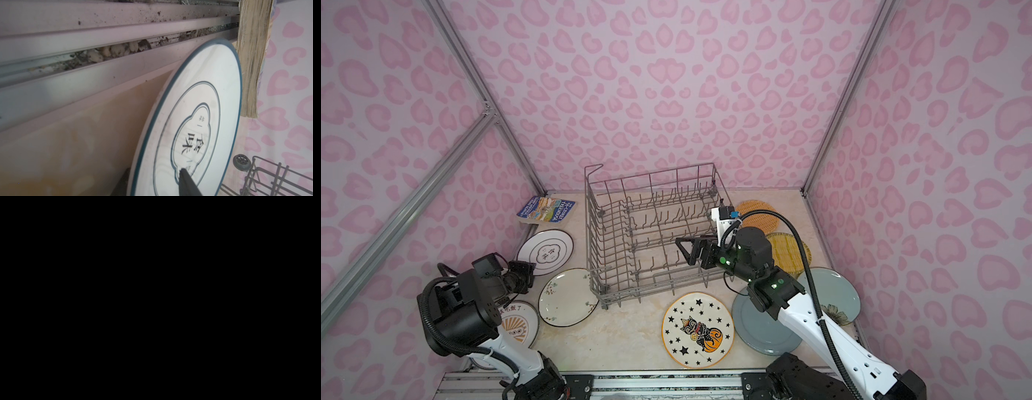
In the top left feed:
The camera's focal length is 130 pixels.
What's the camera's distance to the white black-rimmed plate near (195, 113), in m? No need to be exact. Roughly 0.14 m from the viewpoint.
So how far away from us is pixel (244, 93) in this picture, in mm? Pixel (244, 93) sits about 213 mm away.
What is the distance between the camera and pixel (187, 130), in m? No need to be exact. 0.13 m from the camera.
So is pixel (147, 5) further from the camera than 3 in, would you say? Yes
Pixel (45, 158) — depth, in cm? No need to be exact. It's 6 cm away.
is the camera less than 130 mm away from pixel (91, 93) Yes
